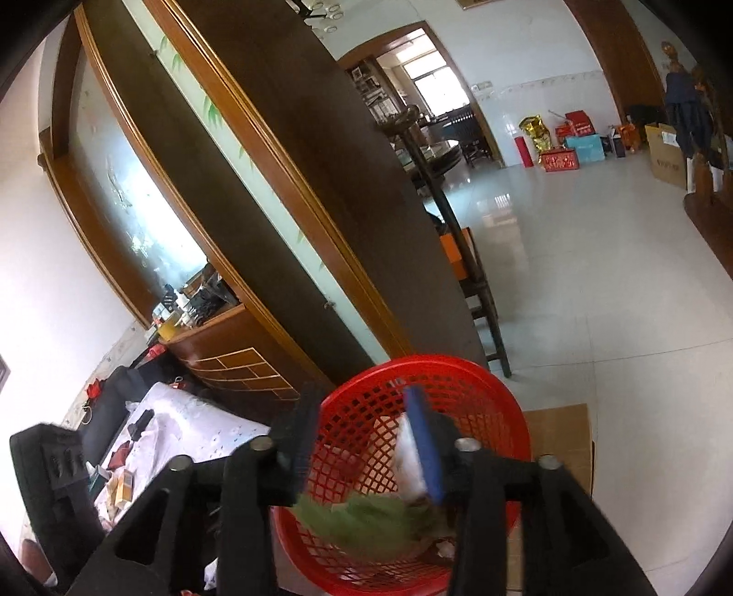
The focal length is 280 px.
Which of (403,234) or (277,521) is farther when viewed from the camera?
(403,234)

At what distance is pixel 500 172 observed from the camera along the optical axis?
116.13 inches

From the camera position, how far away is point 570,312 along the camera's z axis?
1087mm

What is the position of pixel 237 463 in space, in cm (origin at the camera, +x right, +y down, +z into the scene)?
(-3.4, 4.0, 6.5)

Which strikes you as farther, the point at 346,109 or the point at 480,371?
the point at 346,109

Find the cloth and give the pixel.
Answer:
(371,518)

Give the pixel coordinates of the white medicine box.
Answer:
(408, 454)

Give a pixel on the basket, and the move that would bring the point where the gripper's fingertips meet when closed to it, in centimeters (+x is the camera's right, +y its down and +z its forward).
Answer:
(481,381), offset (9.3, 1.4, 7.5)

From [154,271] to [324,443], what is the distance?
125.3cm

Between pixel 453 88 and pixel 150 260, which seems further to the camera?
pixel 453 88

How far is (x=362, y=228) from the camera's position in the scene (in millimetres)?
366

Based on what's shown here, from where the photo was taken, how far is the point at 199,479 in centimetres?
6.1

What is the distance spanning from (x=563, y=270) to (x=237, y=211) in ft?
5.28

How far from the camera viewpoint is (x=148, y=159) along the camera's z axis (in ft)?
1.12

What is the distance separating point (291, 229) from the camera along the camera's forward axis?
0.54 metres

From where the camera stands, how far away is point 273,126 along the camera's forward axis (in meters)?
0.26

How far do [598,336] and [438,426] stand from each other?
4.248ft

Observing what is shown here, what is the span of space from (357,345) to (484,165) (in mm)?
4006

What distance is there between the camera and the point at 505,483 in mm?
62

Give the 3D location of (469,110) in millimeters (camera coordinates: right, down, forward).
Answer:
(1499, -2875, 2907)
